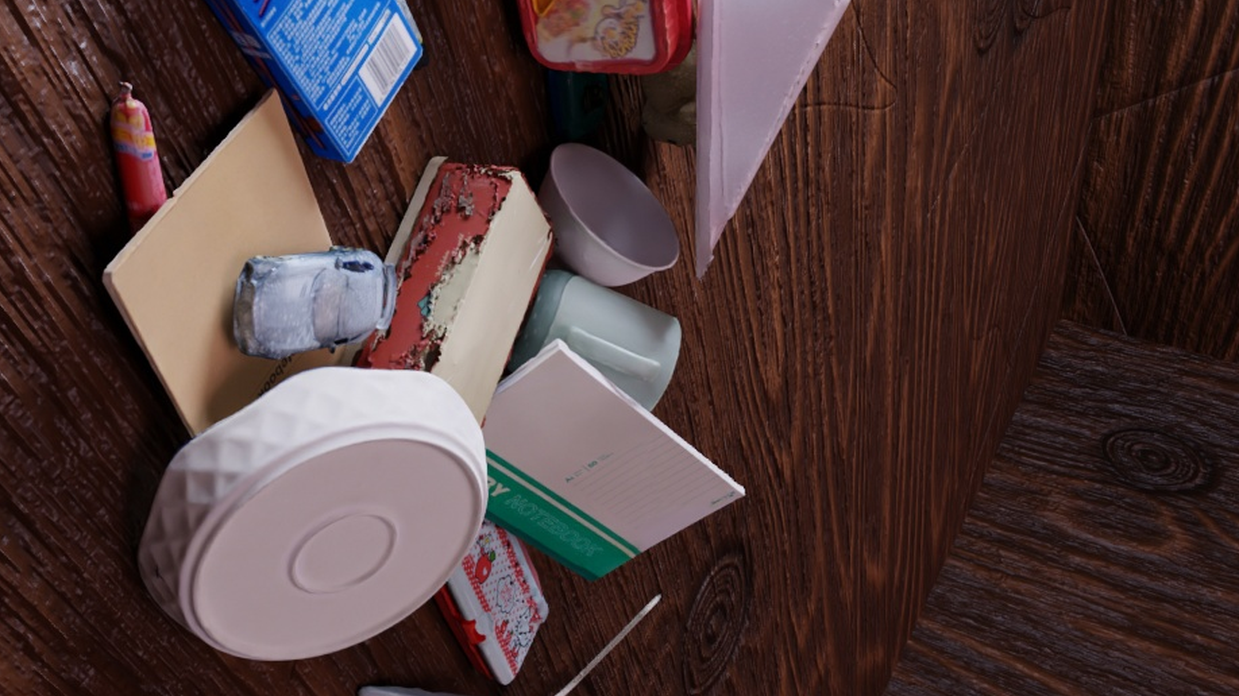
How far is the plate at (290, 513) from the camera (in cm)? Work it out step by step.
Edge pixels: (149, 515), (484, 513)
Actual size ≈ 18.9 cm
Size in pixels = sqrt((484 - 149)^2 + (515 - 513)^2) = 335 px
Focal length ≈ 1240 px
Depth = focal length * actual size / size in pixels = 1240 * 18.9 / 335 = 70.0 cm
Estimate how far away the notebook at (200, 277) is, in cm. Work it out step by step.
Edge pixels: (219, 142), (332, 364)
Actual size ≈ 13.5 cm
Size in pixels = sqrt((332 - 219)^2 + (364 - 142)^2) = 249 px
Depth = focal length * actual size / size in pixels = 1240 * 13.5 / 249 = 67.2 cm
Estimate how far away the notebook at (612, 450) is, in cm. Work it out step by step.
Edge pixels: (501, 382), (683, 530)
Actual size ≈ 16.6 cm
Size in pixels = sqrt((683 - 501)^2 + (530 - 382)^2) = 235 px
Depth = focal length * actual size / size in pixels = 1240 * 16.6 / 235 = 87.6 cm
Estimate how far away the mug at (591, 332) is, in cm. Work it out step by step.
Edge pixels: (526, 317), (672, 376)
Actual size ≈ 10.9 cm
Size in pixels = sqrt((672 - 526)^2 + (376 - 317)^2) = 157 px
Depth = focal length * actual size / size in pixels = 1240 * 10.9 / 157 = 86.1 cm
